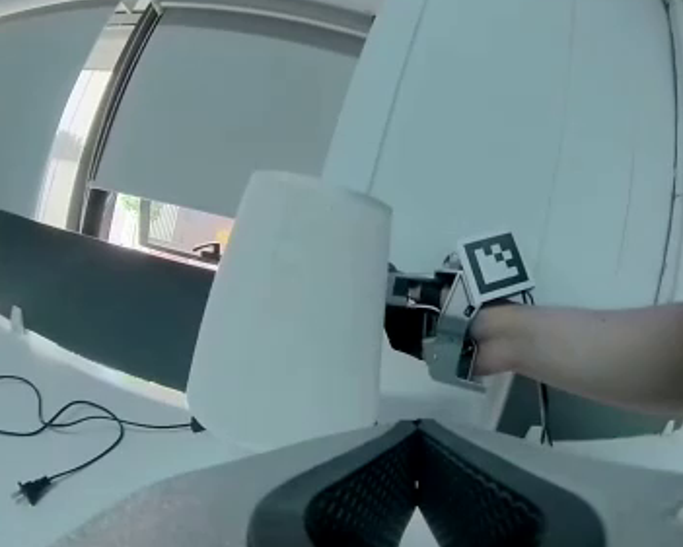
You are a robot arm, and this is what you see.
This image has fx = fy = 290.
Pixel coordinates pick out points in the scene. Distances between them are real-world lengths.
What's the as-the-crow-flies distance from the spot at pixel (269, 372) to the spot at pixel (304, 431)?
4.8 centimetres

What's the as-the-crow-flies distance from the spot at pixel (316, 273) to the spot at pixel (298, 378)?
7.1 centimetres

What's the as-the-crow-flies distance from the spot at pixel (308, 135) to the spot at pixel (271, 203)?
67.9 centimetres

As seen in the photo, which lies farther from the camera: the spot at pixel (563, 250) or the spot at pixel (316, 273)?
The spot at pixel (563, 250)

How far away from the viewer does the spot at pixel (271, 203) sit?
19.4 centimetres

